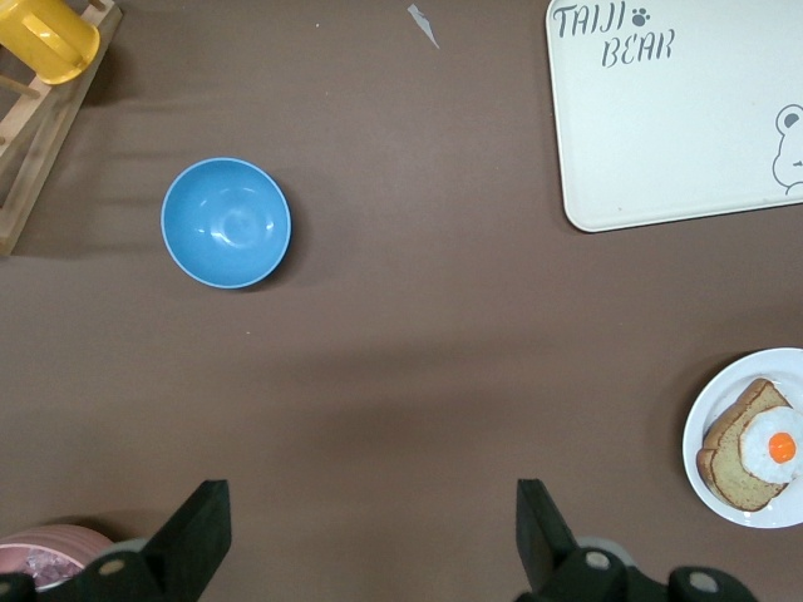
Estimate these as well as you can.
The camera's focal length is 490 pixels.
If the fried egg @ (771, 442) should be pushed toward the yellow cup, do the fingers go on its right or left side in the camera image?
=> Right.
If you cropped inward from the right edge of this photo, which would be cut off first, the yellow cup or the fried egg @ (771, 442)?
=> The fried egg.
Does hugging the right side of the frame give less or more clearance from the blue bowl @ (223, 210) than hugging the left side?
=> More.
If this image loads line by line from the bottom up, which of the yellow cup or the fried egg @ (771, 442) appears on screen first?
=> The fried egg.
